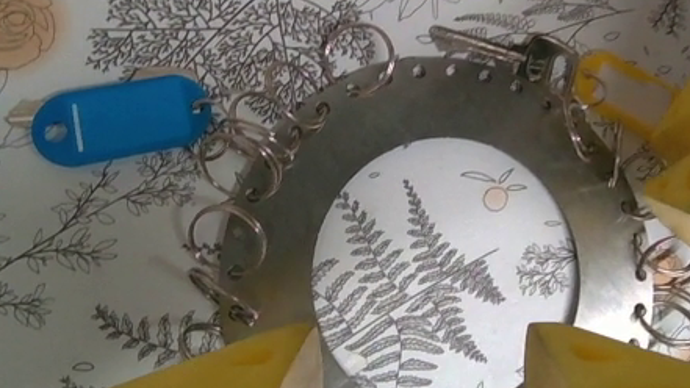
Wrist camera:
By how much, and which way, is the blue-tagged key off to the side of the gripper?

91 mm to the left

What's the along-axis gap between the gripper tips and the blue-tagged key?

87 mm

